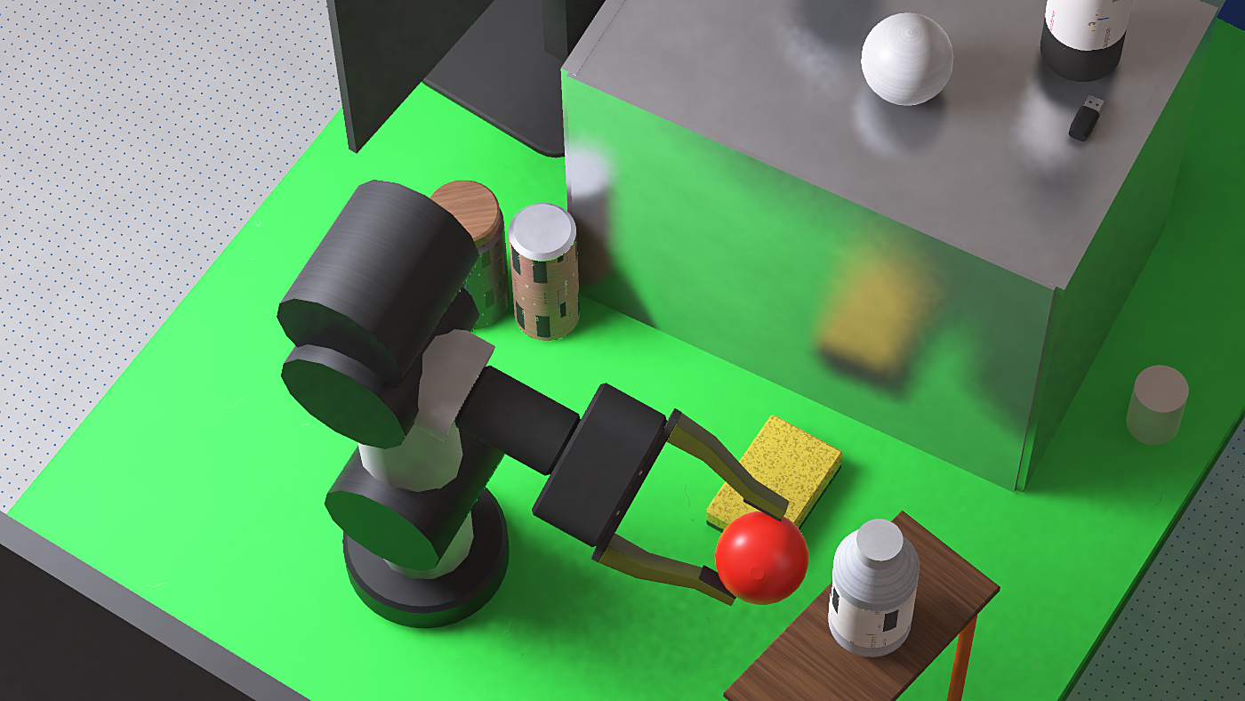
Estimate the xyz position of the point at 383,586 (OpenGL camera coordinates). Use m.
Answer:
(-0.183, -0.181, -2.558)

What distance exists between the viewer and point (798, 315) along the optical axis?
101.32 inches

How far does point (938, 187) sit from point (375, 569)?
53.1 cm

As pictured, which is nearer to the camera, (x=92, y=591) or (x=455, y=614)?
(x=92, y=591)

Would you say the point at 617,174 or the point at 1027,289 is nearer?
the point at 1027,289

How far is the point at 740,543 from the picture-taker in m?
2.28

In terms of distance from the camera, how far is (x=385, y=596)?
8.378 ft

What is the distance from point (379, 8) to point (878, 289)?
1.413 feet

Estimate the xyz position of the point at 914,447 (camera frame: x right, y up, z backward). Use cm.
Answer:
(23.2, -7.7, -265.2)

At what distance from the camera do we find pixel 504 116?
2.80m

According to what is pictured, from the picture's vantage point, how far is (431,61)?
2.65m

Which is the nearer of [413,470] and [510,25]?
[413,470]

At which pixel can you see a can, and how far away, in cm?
(544, 271), 260.5 cm

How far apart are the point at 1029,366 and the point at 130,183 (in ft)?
4.48

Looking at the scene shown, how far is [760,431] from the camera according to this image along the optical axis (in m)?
2.63

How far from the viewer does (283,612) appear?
8.486 ft

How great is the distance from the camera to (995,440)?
2.58 m

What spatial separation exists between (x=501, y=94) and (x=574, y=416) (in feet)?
1.92

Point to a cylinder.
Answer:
(1157, 405)
